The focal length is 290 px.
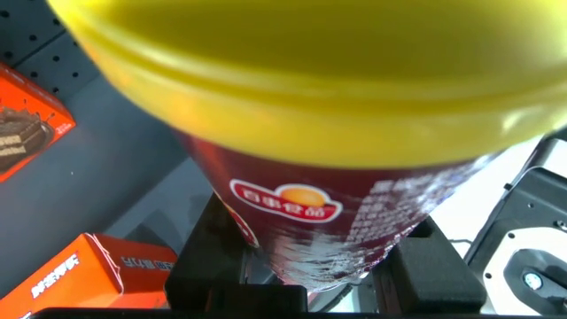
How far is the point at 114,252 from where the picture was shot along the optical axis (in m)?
0.154

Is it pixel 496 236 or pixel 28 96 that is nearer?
pixel 28 96

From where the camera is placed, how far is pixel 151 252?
191 mm

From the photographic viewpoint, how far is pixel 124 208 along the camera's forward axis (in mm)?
262

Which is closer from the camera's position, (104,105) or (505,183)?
(104,105)

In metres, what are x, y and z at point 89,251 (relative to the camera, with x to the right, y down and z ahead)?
(-0.096, 0.044, 0.143)

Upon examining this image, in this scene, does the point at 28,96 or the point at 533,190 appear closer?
the point at 28,96

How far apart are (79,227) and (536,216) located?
0.491 m

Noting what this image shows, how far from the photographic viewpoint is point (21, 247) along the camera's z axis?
25.4 centimetres

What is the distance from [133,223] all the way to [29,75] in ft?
0.572

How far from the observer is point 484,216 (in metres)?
0.356

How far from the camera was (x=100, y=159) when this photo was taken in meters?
0.280

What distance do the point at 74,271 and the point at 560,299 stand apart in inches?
17.16

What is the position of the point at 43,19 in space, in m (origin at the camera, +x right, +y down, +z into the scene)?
(-0.211, -0.128, 0.253)

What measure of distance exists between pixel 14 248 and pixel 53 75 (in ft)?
0.543

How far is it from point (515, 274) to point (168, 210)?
0.371 m

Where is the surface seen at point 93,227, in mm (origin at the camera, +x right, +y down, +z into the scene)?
(-169, 57, 257)

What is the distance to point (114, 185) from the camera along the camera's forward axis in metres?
0.270

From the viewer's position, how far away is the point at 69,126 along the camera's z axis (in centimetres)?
28.8

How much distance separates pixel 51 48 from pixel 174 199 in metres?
0.186

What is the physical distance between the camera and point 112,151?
0.929 feet
